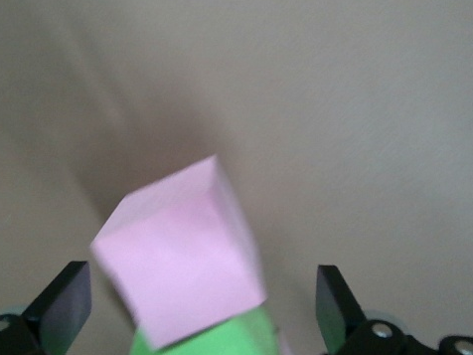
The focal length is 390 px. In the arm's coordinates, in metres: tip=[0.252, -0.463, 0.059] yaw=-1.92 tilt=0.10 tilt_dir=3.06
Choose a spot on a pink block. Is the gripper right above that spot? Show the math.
Pink block: at (176, 249)
Where the gripper would land: (204, 283)
Gap right in the picture ≈ -0.011 m
Gap up in the picture ≈ 0.016 m
Picture right, in the arm's axes = (cos(yaw), sin(yaw)) = (cos(-1.92), sin(-1.92)) = (-0.342, -0.940)
Picture up, in the arm's axes = (-sin(yaw), cos(yaw)) = (0.940, -0.342)
Move = gap right · picture right + gap up · picture up = -0.011 · (-0.342, -0.940) + 0.016 · (0.940, -0.342) = (0.019, 0.005) m
Target = tip + move = (0.252, -0.463) + (0.019, 0.005) = (0.271, -0.458) m
Distance to move = √(0.019² + 0.005²) = 0.01965 m
Lined up (within 0.02 m)? 0.01965 < 0.02, so yes
